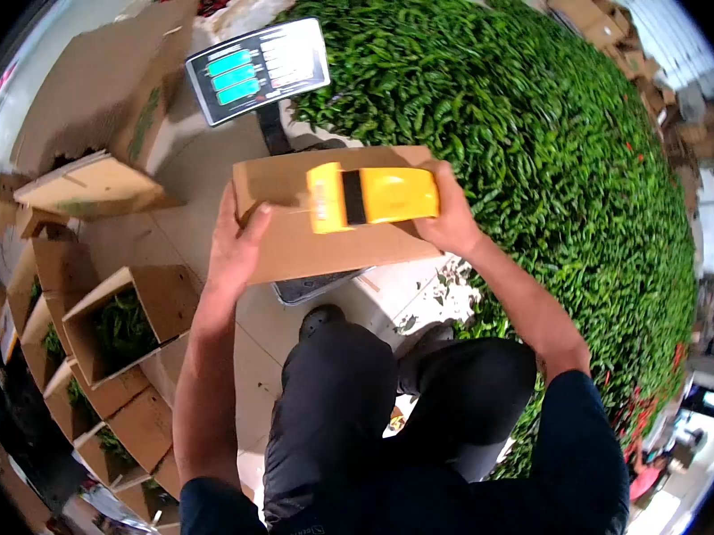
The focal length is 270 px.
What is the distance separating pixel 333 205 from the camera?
24.1cm

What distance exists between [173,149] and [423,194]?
2.412 feet

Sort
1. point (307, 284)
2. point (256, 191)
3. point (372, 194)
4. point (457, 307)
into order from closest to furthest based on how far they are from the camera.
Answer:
point (372, 194) < point (256, 191) < point (307, 284) < point (457, 307)

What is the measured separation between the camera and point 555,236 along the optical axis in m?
0.680

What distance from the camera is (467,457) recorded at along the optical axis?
1.037 ft

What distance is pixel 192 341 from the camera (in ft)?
0.894

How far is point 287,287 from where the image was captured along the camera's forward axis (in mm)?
610

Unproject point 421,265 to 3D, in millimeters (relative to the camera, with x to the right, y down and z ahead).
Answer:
(181, -6, 757)

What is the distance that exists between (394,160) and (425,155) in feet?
0.156

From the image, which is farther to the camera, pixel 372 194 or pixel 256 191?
pixel 256 191

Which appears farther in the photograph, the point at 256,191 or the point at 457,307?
the point at 457,307

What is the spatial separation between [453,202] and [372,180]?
0.366 feet

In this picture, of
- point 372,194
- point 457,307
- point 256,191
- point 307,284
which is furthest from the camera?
point 457,307

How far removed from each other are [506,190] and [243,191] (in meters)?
0.689

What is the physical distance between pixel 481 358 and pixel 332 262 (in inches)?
9.65

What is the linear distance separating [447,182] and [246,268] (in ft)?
0.855

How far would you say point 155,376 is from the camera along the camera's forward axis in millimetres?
596

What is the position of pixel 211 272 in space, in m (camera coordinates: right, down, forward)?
(-0.171, 0.006, 0.291)

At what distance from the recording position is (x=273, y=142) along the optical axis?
0.617 meters

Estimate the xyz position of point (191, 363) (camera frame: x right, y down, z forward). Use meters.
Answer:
(-0.192, 0.111, 0.261)

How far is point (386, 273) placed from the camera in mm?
737

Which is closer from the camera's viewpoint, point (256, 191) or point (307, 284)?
point (256, 191)

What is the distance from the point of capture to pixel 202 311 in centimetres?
27.8
